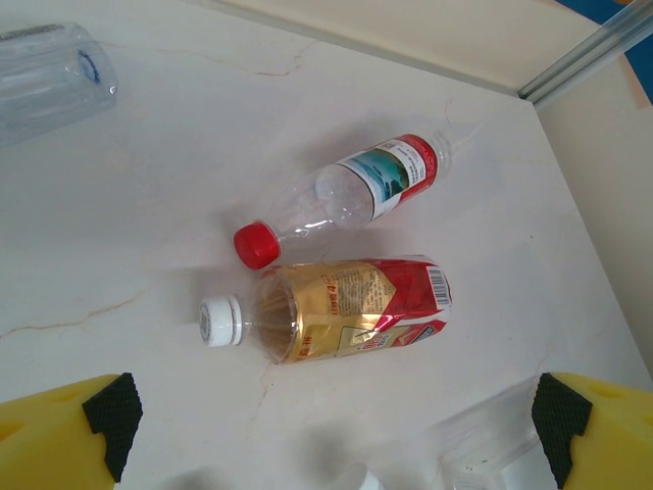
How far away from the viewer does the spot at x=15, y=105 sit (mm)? Around 237 mm
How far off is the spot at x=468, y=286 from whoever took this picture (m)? Around 0.423 m
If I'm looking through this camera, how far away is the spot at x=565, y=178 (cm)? Around 67.2 cm
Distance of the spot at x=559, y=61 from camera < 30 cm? No
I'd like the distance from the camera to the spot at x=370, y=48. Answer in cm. Around 50.8 cm
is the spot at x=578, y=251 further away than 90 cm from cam No
